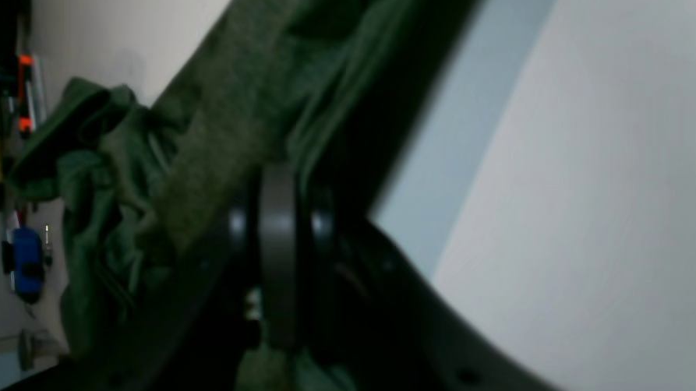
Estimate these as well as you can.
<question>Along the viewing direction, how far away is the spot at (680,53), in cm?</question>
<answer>The camera is 8.8 centimeters from the spot at (680,53).</answer>
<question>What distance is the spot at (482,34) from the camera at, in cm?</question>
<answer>Its depth is about 11.7 centimeters.</answer>
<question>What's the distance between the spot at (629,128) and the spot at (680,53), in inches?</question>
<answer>Approximately 0.6 inches.</answer>
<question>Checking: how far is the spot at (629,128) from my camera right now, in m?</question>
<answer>Its depth is about 0.093 meters.</answer>
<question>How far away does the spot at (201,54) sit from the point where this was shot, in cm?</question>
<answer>About 19.3 centimeters.</answer>
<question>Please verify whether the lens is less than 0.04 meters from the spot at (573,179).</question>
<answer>no</answer>
